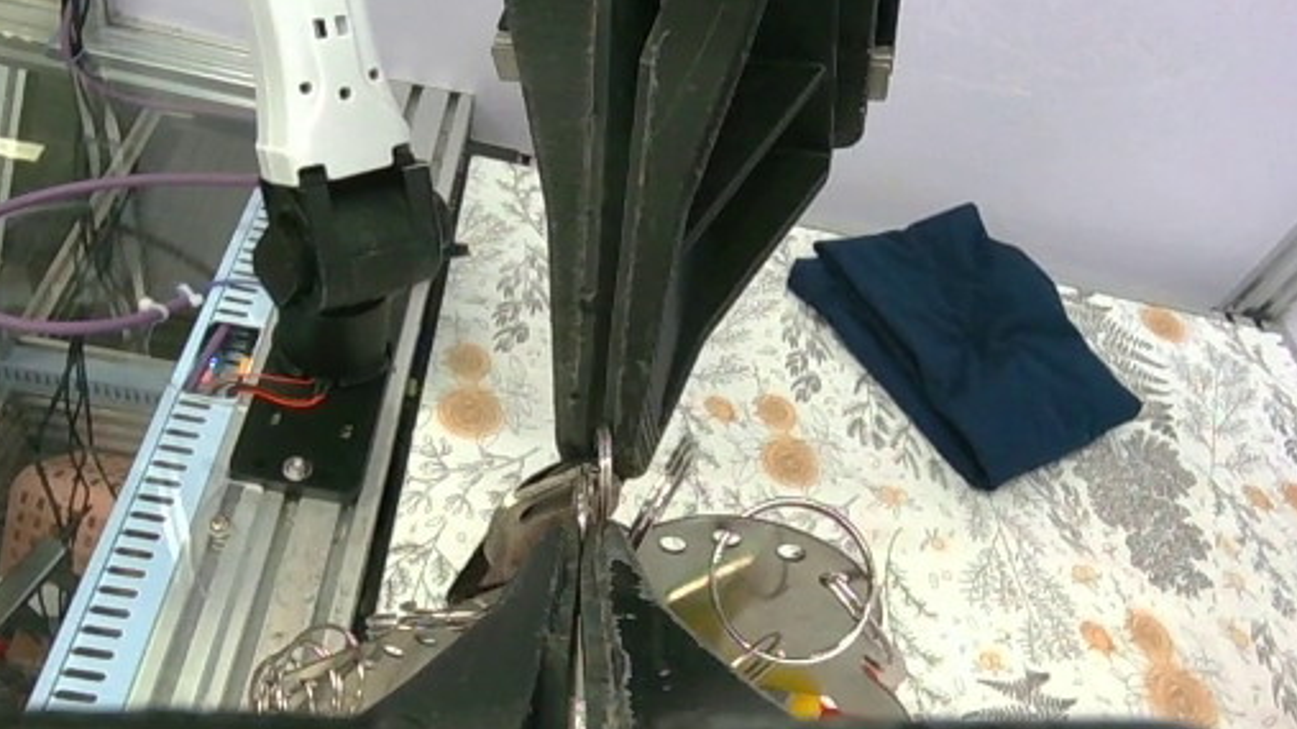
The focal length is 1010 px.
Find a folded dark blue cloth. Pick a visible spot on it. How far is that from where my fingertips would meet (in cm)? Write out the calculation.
Where the fingertips would meet: at (585, 541), depth ≈ 14.9 cm
Folded dark blue cloth: at (965, 344), depth ≈ 69.7 cm
Forward = object depth - fingertip depth = 69.7 - 14.9 = 54.8 cm
Right of the fingertips ≈ 26.3 cm
Down from the fingertips ≈ -6.9 cm
Total distance = √(forward² + right² + down²) = √(54.8² + 26.3² + (-6.9)²) = 61.2 cm
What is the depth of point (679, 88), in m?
0.14
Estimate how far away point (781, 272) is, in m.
0.75
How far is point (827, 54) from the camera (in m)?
0.17
